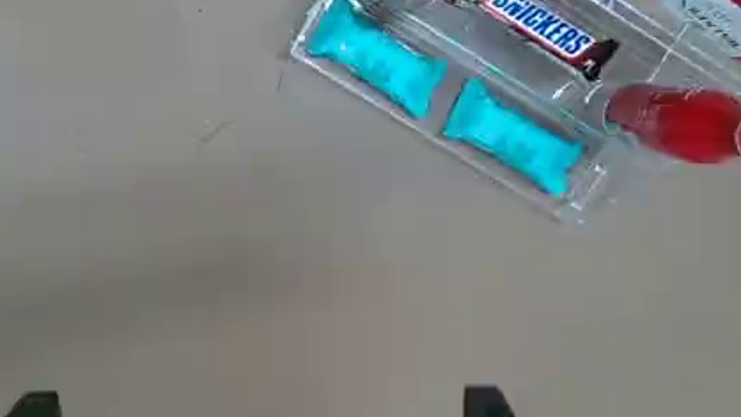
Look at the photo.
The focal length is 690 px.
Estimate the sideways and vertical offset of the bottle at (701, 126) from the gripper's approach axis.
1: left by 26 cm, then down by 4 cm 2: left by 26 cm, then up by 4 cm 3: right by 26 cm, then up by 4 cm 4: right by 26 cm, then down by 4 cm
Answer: 3: right by 26 cm, then up by 4 cm
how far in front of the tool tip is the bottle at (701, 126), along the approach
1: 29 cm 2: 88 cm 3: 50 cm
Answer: 1: 29 cm
